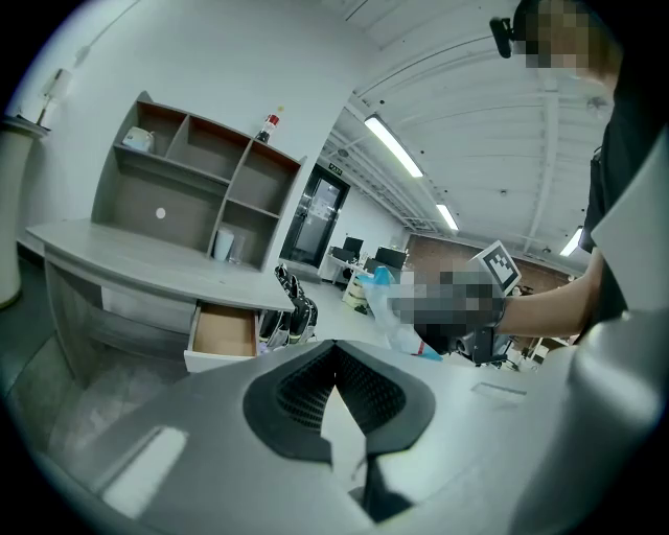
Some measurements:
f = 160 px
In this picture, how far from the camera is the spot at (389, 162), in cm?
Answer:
About 269.0 cm
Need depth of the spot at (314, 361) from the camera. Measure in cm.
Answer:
About 8.1 cm
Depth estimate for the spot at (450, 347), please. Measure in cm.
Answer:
About 18.2 cm
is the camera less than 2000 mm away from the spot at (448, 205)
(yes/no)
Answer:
No
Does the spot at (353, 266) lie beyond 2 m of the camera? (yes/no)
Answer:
Yes
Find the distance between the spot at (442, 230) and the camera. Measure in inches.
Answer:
About 180.1 in
